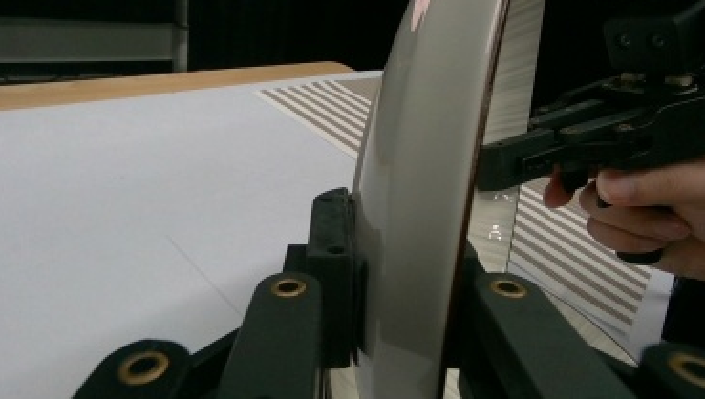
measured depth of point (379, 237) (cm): 7
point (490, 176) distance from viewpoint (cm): 21
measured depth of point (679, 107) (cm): 20
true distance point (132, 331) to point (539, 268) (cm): 31
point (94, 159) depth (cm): 32
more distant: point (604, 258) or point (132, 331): point (604, 258)
